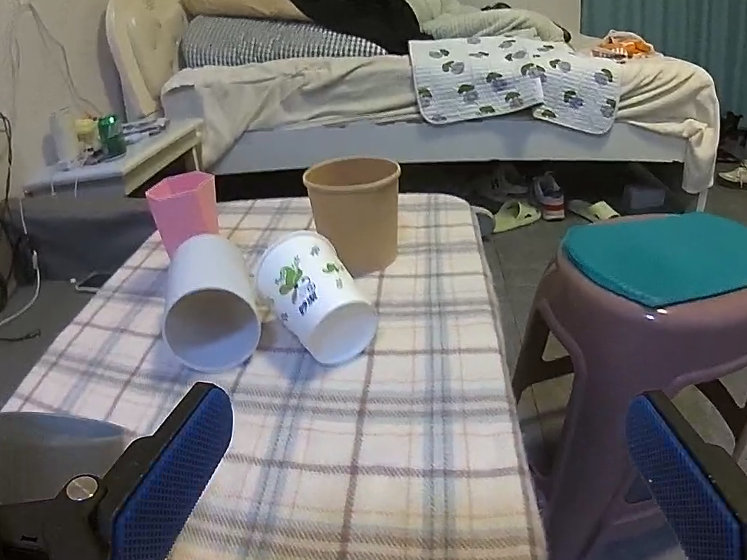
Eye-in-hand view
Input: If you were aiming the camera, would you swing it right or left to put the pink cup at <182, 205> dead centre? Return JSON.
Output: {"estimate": "left"}
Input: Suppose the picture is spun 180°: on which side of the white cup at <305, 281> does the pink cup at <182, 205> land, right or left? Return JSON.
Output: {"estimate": "right"}
